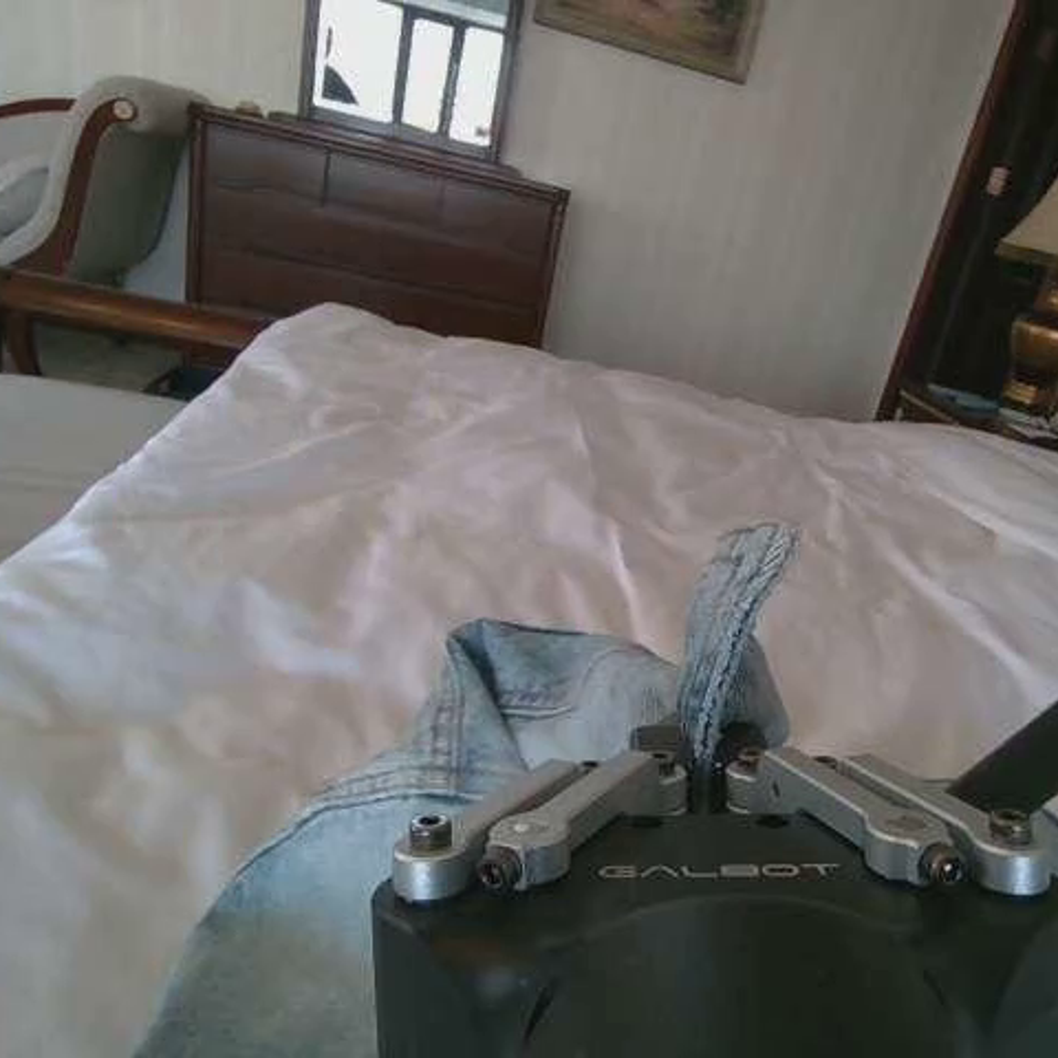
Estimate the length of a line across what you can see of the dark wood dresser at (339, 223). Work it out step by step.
Physical size ≈ 114.2 cm
Opposite edges: (189, 204), (557, 251)
Apparent size = √((557 - 189)² + (251 - 204)²) = 371 px
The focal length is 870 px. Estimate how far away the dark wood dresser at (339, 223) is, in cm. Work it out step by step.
Distance from the camera = focal length × physical size / apparent size = 870 × 114.2 / 371 = 267.8 cm
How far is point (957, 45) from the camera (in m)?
3.339
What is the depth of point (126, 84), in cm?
234.7
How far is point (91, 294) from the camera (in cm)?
142.3
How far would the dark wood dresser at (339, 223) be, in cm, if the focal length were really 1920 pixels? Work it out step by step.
Distance from the camera = focal length × physical size / apparent size = 1920 × 114.2 / 371 = 591.0 cm
